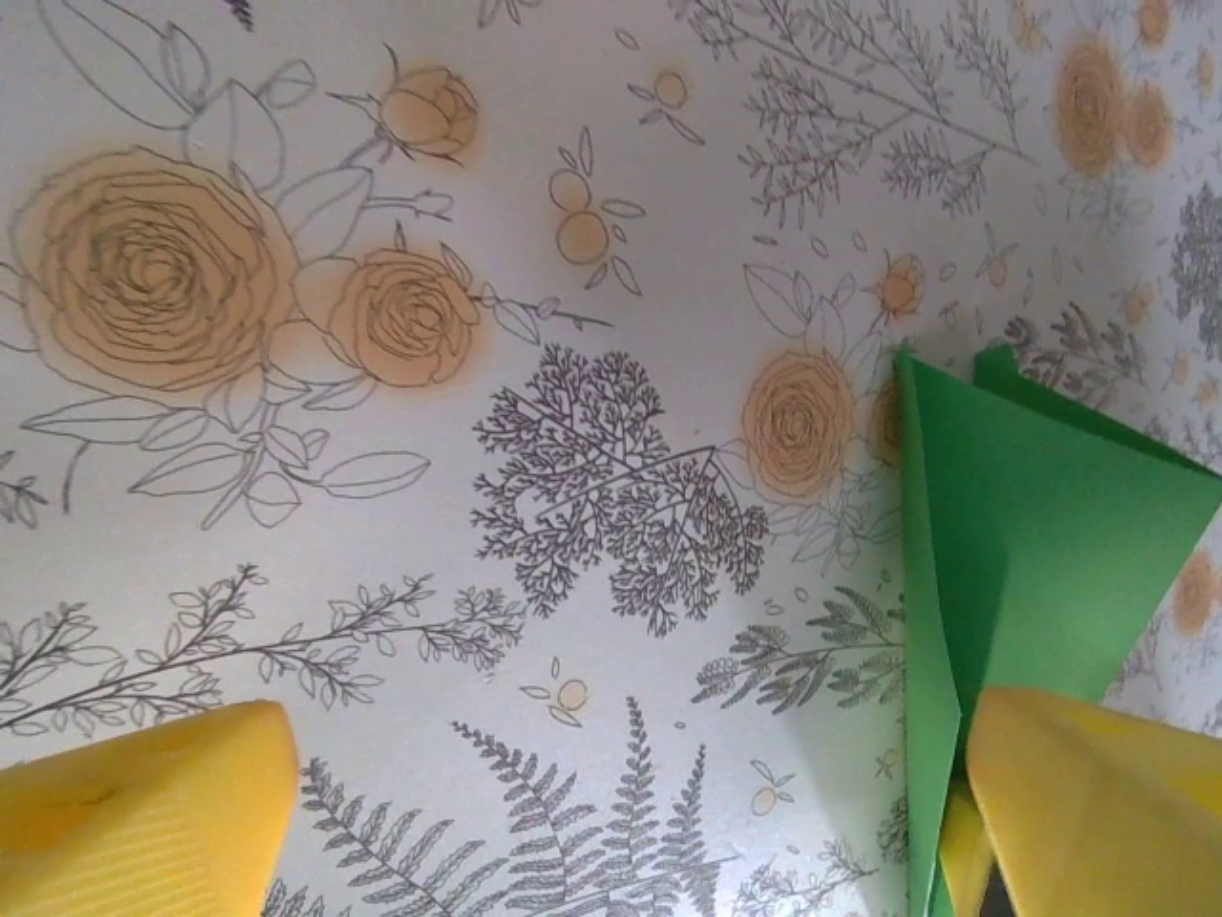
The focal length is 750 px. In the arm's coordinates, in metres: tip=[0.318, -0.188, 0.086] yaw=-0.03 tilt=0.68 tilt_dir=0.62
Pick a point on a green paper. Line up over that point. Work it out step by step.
Green paper: at (999, 505)
Where the gripper would land: (445, 612)
Gap right in the image ~ 0.151 m
Gap up in the image ~ 0.013 m
Image right, in the arm's axes = (cos(yaw), sin(yaw)) = (cos(-0.03), sin(-0.03)) = (1.000, -0.030)
Image up, in the arm's axes = (-sin(yaw), cos(yaw)) = (0.030, 1.000)
Move = gap right * image right + gap up * image up = 0.151 * (1.000, -0.030) + 0.013 * (0.030, 1.000) = (0.151, 0.008) m
Goal = tip + move = (0.318, -0.188) + (0.151, 0.008) = (0.469, -0.180) m
Length of the move = sqrt(0.151**2 + 0.008**2) = 0.151 m
Lined up before moving (within 0.02 m)? 0.151 >= 0.02, so no
